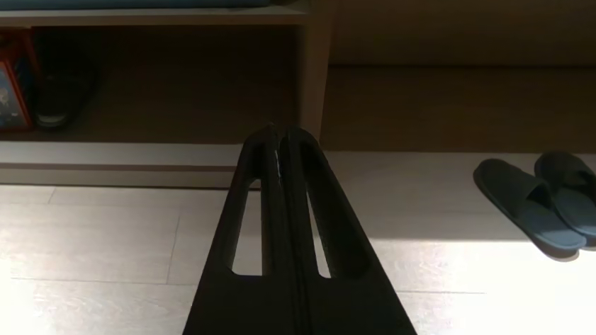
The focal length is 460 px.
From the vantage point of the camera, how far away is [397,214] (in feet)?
3.362

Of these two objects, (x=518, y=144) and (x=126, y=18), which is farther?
(x=518, y=144)

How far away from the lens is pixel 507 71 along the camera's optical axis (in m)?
1.417

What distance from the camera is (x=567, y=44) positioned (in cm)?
140.1

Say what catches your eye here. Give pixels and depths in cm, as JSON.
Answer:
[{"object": "shoe shelf", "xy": [103, 153], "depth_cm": 100.1}, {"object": "slippers", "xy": [528, 209], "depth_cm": 102.1}]

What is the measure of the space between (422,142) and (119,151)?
0.730 m

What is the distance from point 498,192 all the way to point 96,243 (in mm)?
864

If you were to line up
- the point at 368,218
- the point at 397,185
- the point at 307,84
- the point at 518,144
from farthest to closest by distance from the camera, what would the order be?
1. the point at 518,144
2. the point at 397,185
3. the point at 368,218
4. the point at 307,84

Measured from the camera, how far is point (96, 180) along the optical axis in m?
1.011

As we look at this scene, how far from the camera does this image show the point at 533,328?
0.862 metres

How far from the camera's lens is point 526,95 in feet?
4.392

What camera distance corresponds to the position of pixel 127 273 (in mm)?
874

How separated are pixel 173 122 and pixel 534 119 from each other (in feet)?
3.024

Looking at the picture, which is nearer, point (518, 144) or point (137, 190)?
point (137, 190)

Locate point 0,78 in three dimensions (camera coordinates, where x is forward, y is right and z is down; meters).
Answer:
(0.943, -0.658, -0.197)

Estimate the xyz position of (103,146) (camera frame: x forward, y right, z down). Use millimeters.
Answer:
(1015, -447, -48)

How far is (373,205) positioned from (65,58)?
0.853 meters

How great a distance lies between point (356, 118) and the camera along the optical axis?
48.91 inches
